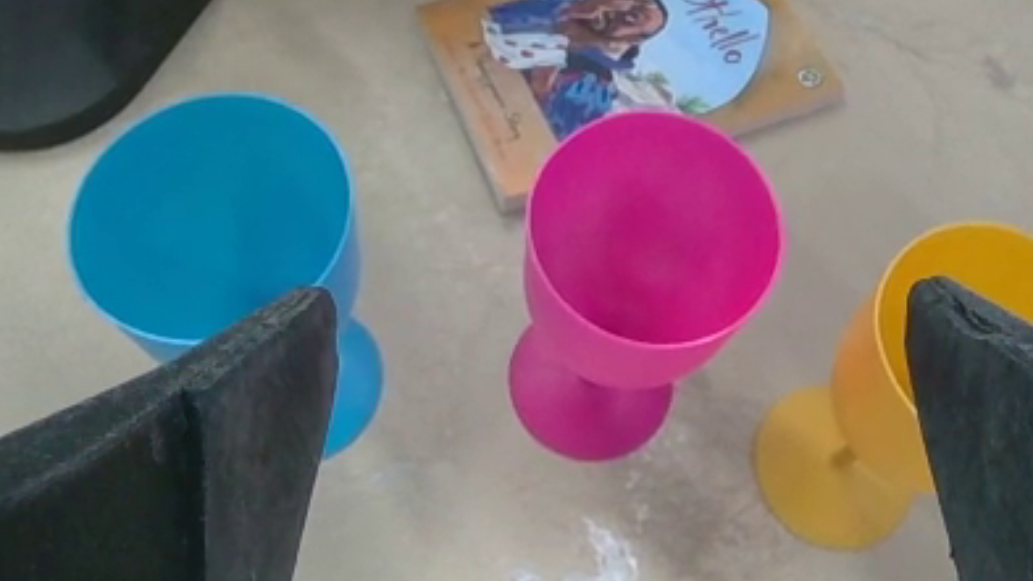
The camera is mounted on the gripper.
The pink plastic goblet measures 7.6 cm across.
The estimated distance from the book at (682, 24) to the pink plastic goblet at (650, 214) is 20.9 cm.
Seen from the camera, the book lies at a depth of 56.6 cm.
